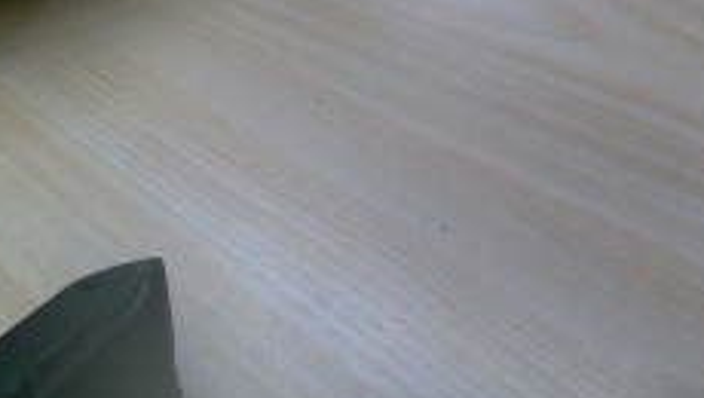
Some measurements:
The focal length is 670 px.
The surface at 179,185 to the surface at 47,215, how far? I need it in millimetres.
roughly 30 millimetres
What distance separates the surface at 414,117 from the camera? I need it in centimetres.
15.7 centimetres.
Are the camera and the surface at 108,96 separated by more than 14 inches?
nope
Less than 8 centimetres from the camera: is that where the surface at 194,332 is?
nope
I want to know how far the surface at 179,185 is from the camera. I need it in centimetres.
Looks like 15.6 centimetres.
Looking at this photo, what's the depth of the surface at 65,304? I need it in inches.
The depth is 3.2 inches.
